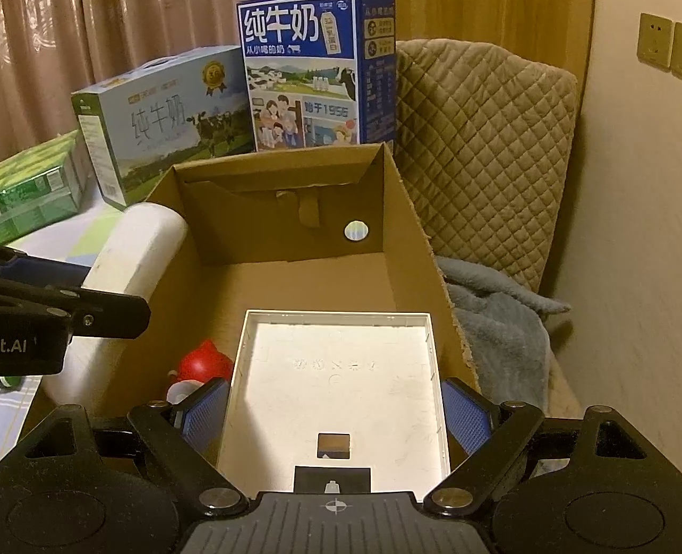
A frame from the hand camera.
Query: the depth at the shallow white tray located at (337,378)?
Result: 15 cm
Query: Camera distance of pixel (472,170)?
Result: 67 cm
Query: Point to the red toy, then give the depth in centimeters.
Result: (204,359), 28 cm
